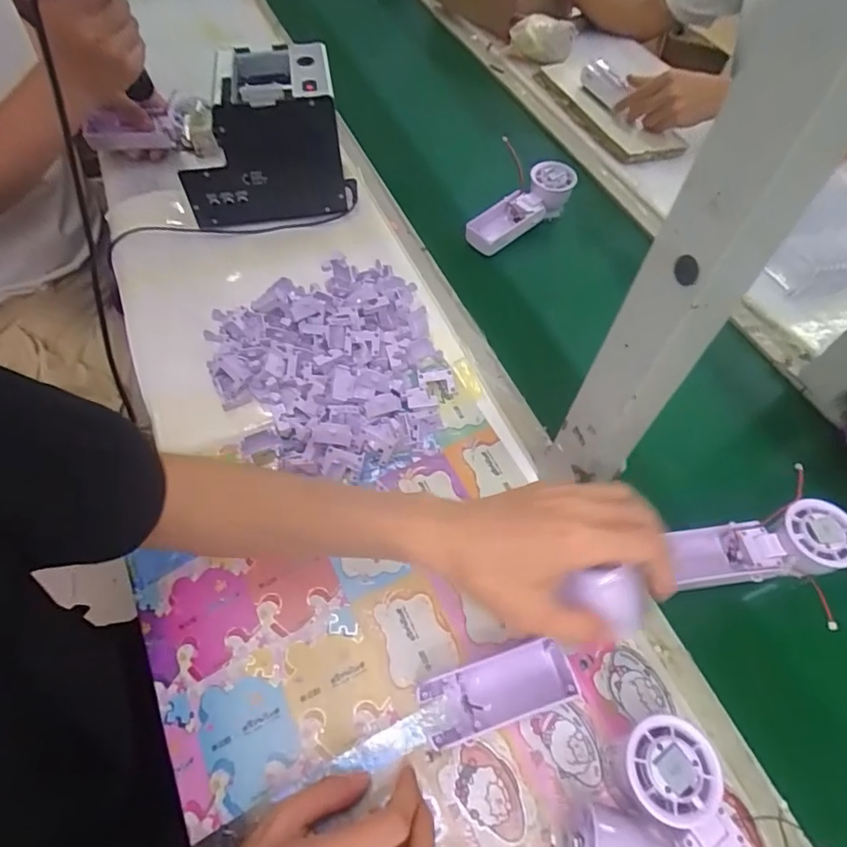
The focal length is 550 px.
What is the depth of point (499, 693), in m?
0.384
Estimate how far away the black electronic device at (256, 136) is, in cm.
67.7
